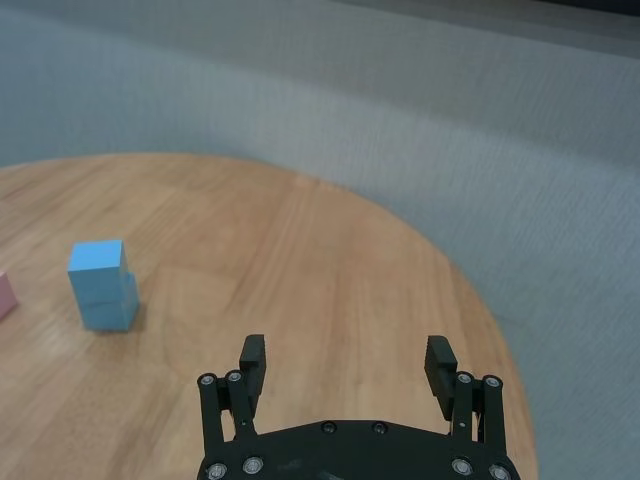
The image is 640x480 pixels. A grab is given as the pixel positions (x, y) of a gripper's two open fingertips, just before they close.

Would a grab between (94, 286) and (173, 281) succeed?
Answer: No

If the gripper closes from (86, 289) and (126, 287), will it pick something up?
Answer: No

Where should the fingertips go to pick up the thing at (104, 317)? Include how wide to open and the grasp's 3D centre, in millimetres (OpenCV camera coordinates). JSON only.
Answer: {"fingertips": [[62, 291], [148, 285]], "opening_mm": 55, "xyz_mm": [-151, 33, 277]}

